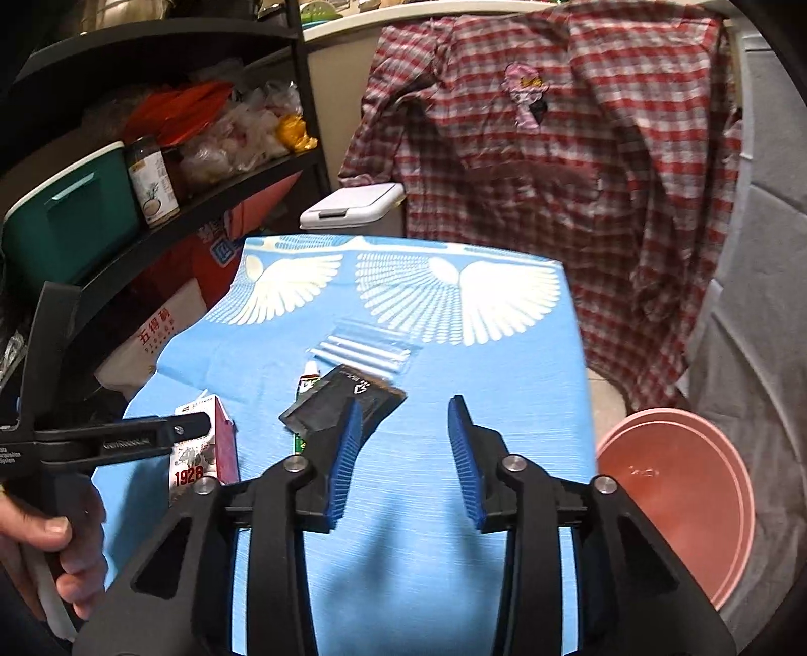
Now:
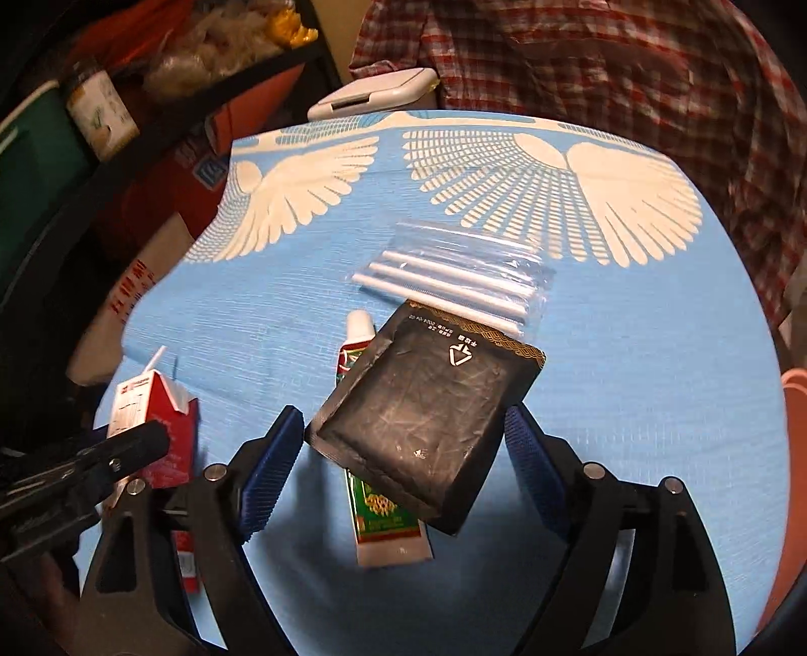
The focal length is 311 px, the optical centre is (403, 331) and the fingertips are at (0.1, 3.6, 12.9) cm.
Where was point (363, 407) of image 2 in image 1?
[311, 407]
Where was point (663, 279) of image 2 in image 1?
[494, 351]
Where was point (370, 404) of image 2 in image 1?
[311, 404]
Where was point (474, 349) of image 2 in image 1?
[367, 387]
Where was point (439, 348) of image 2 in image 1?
[350, 385]
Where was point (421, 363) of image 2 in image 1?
[341, 391]
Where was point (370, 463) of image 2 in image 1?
[307, 429]
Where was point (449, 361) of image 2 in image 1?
[353, 391]
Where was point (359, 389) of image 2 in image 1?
[309, 400]
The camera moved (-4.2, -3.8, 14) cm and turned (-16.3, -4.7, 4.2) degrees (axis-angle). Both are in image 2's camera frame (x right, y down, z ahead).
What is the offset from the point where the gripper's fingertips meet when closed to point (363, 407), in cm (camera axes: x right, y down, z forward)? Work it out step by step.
In image 1: (311, 407)
Lens distortion: small
Corrected for the turn = (311, 407) rotated by (16.3, 4.7, -4.2) degrees = (343, 322)
Disparity in y = 322 − 407 = -85 px
Pixels from centre = 322 − 331 = -9 px
Depth = (focal length × move down − pixels from centre × move ahead) ÷ disparity = (311 × (-3.8) − (-9) × 14) ÷ (-85) = (-1181.8 − (-126)) ÷ (-85) = -1055.8 ÷ (-85) = 12.4 cm
Right of the camera = (x − centre x) × depth ÷ focal length = (363 − 403) × 12.4 ÷ 311 = -1.6 cm
Down from the camera = (y − centre y) × depth ÷ focal length = (407 − 331) × 12.4 ÷ 311 = 3.0 cm
Offset = (right, down, depth) − fingertips = (-1.6, 3.0, 12.4) − (0.1, 3.6, 12.9) = (-1.7, -0.6, -0.5) cm
Would the fingertips close on that exact spot? yes
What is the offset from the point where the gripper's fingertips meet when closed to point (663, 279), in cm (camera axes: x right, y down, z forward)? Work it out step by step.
In image 1: (494, 351)
Lens distortion: too large to triangulate
Estimated depth ≈ 13.0 cm
Right of the camera ≈ 14.9 cm
Down from the camera ≈ -3.0 cm
Offset = (right, down, depth) − fingertips = (14.9, -3.0, 13.0) − (0.1, 3.6, 12.9) = (14.8, -6.6, 0.1) cm
Would the fingertips close on that exact spot? no
